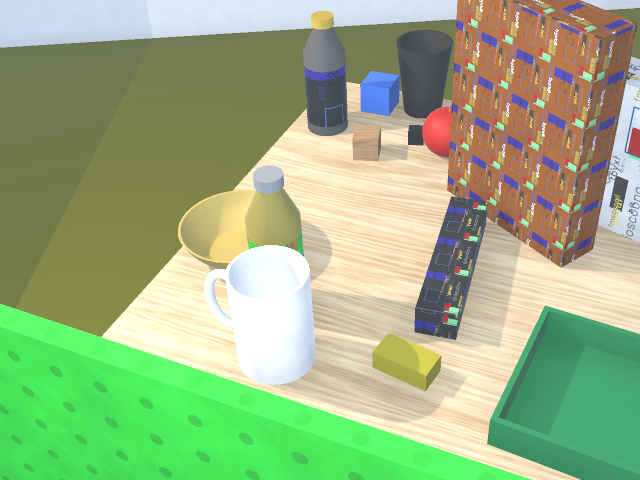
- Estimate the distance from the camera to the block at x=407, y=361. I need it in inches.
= 32.5
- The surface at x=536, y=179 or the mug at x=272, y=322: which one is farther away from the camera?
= surface at x=536, y=179
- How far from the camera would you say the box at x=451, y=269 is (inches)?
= 35.7
